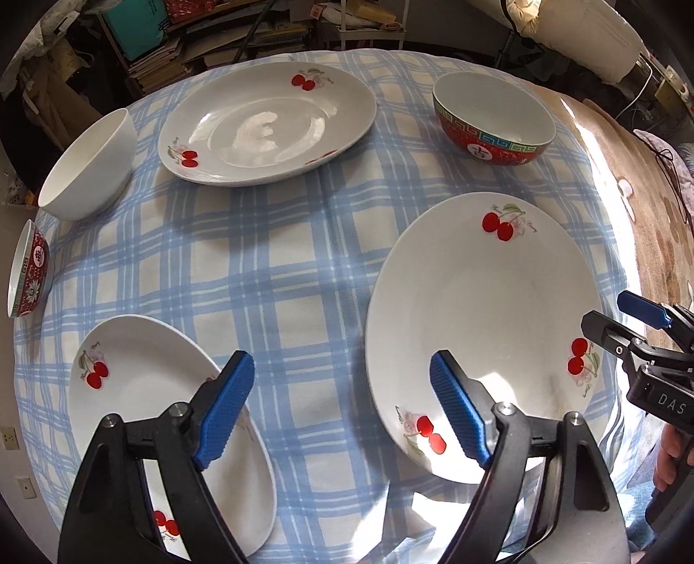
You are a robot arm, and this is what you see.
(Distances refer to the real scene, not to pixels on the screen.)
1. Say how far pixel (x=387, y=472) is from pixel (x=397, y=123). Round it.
0.26m
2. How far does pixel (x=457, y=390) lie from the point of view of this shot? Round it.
0.08m
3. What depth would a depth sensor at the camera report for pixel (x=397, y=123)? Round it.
0.20m
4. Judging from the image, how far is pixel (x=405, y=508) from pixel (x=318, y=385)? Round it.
0.10m
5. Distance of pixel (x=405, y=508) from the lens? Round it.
0.12m
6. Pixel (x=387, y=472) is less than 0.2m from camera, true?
yes
